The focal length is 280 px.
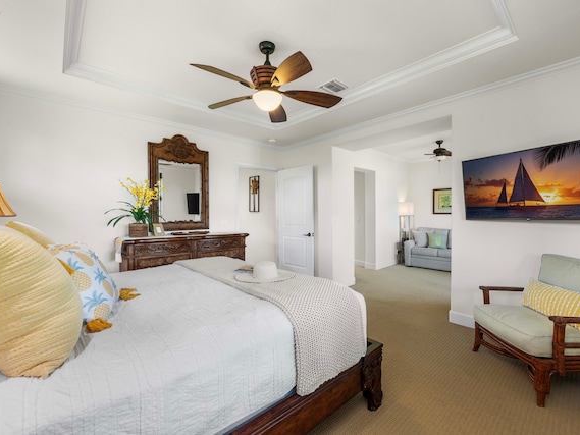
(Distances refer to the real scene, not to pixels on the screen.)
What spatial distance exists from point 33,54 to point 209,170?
2.31 m

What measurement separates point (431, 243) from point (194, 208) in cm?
518

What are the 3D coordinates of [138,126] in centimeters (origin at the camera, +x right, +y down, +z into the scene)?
(-201, -120, 381)

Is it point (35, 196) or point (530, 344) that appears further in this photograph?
point (35, 196)

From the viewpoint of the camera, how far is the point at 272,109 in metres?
2.41

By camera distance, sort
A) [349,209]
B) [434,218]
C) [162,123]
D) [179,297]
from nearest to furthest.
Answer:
[179,297] < [162,123] < [349,209] < [434,218]

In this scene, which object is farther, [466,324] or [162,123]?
[162,123]

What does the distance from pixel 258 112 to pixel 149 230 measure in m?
2.20

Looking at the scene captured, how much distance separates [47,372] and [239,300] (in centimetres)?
85

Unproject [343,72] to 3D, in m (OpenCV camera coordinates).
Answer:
(0.53, -1.45, 2.81)

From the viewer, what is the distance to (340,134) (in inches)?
173

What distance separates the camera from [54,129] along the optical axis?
129 inches

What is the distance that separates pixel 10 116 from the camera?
3.05 metres

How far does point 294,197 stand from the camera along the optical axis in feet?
16.6

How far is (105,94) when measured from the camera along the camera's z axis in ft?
10.3

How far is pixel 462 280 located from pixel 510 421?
164cm

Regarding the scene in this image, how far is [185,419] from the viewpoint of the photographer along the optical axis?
1046 millimetres

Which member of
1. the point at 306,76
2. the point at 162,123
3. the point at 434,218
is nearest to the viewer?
the point at 306,76

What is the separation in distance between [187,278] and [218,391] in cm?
119

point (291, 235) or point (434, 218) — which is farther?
point (434, 218)

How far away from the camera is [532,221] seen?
2.67 metres

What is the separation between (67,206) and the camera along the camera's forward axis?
3.33 m

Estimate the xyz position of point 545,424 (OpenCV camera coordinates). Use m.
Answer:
(1.57, 1.26, 1.68)
